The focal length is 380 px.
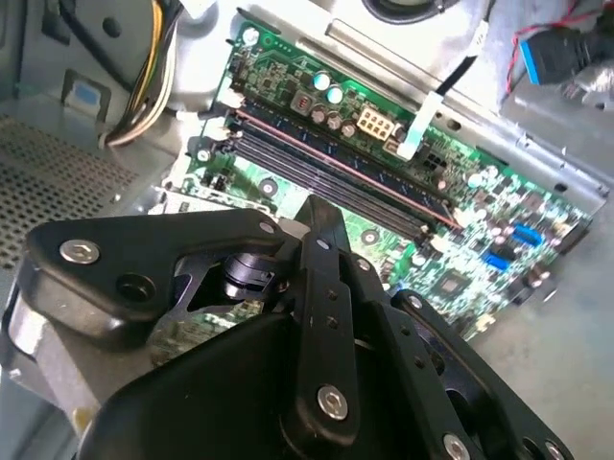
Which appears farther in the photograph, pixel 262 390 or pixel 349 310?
pixel 349 310

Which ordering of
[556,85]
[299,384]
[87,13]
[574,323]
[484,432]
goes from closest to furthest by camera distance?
[299,384] < [484,432] < [556,85] < [87,13] < [574,323]

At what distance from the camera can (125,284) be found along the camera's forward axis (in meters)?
0.070

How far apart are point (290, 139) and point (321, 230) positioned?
7.6 cm

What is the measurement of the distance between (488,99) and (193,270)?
0.203m

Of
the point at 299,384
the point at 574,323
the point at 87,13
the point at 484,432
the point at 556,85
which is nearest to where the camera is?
the point at 299,384

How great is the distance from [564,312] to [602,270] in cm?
3.4

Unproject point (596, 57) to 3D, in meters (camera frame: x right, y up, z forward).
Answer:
(0.115, 0.068, 0.149)

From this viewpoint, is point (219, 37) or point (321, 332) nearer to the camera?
point (321, 332)

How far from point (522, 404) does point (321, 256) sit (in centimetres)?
6.3

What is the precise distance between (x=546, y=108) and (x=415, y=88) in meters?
0.066

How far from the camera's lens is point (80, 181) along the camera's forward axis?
0.177 meters

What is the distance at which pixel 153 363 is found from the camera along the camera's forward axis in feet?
0.224

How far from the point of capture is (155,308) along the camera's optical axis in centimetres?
6.7

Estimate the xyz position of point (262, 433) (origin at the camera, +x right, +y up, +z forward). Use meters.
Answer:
(-0.007, -0.033, 0.060)

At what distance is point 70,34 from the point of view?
8.14 inches

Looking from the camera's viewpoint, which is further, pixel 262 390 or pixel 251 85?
pixel 251 85

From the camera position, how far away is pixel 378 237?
0.251 m

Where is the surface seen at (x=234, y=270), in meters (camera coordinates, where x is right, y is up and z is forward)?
(-0.020, -0.012, 0.107)

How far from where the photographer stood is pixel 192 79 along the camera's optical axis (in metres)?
0.216

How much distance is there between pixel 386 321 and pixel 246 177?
6.42 inches

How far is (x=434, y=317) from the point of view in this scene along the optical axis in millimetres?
113

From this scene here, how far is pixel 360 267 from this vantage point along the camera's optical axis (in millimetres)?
124
